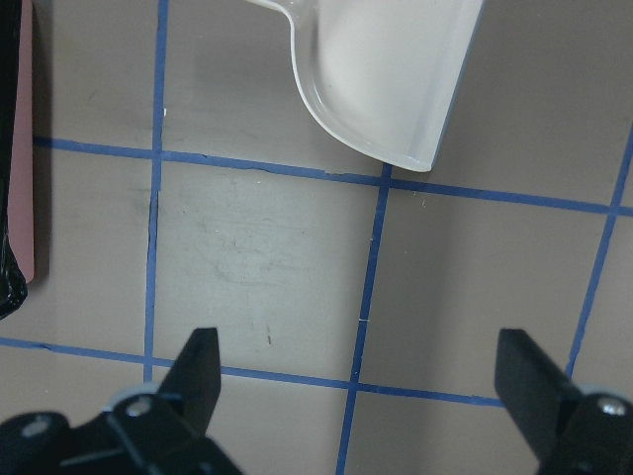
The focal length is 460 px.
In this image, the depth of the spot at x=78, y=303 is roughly 49.3 centimetres.
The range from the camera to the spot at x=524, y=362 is 12.4 centimetres.
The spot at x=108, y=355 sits 50.3 centimetres from the camera.
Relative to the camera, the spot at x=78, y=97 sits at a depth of 46.0 centimetres.
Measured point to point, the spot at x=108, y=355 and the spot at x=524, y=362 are 48.7 centimetres apart.
